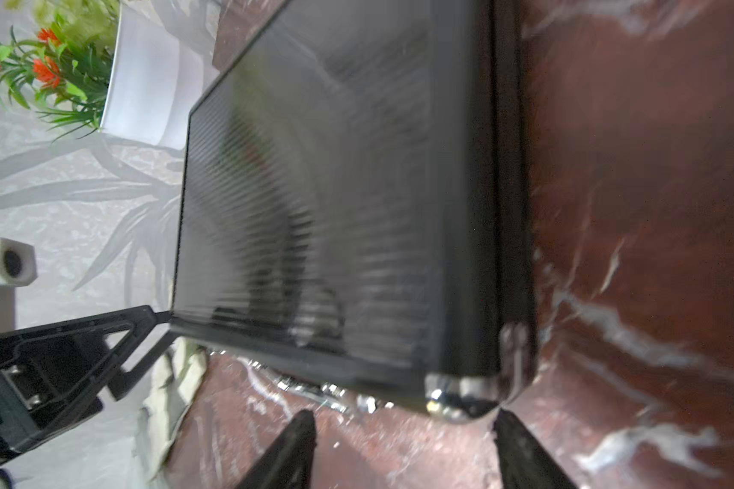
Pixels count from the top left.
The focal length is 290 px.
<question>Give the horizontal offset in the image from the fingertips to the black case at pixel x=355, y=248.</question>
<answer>0.7 inches left</answer>
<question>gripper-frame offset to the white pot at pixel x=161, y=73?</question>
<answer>10.0 inches left / 4.5 inches up / 11.2 inches forward</answer>
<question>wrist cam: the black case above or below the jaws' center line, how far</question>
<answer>1.7 inches up</answer>
